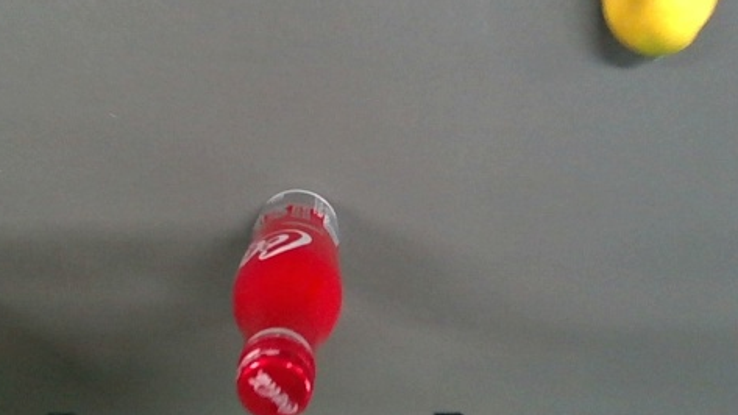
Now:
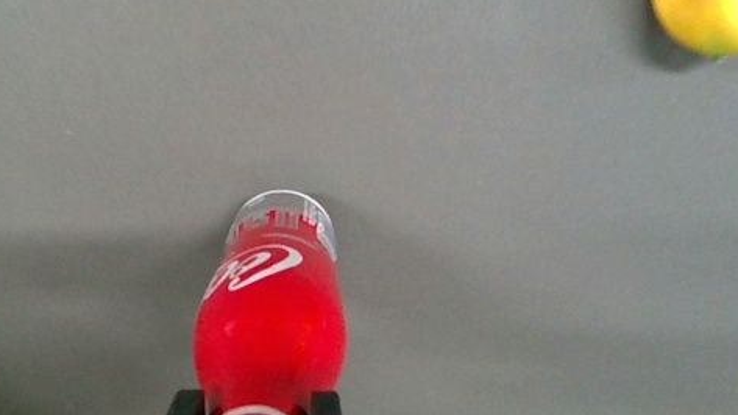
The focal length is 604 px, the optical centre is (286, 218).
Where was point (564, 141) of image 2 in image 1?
[530, 125]
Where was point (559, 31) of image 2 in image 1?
[526, 33]
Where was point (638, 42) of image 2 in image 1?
[593, 42]
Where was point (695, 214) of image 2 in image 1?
[640, 188]
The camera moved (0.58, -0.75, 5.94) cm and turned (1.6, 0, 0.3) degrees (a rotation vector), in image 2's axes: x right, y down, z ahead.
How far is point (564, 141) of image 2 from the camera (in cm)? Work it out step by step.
Same point in image 1: (530, 125)
Lens distortion: small
With the camera's turn undone = (530, 125) rotated by (-1.6, 0, -0.3) degrees = (529, 141)
Parallax in x = 529 - 564 = -35 px
Pixels from centre = 529 - 286 = 243 px
Depth = (focal length * move right - pixels from centre * move ahead) / parallax = (604 * 0.58 - 243 * 5.94) / (-35) = (350.32 - 1443.42) / (-35) = -1093.1 / (-35) = 31.2 cm
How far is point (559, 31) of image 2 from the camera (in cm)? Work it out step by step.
Same point in image 1: (526, 33)
Lens distortion: small
With the camera's turn undone = (526, 33) rotated by (-1.6, 0, -0.3) degrees = (523, 50)
Parallax in x = 523 - 559 = -36 px
Pixels from centre = 523 - 286 = 237 px
Depth = (focal length * move right - pixels from centre * move ahead) / parallax = (604 * 0.58 - 237 * 5.94) / (-36) = (350.32 - 1407.78) / (-36) = -1057.46 / (-36) = 29.4 cm
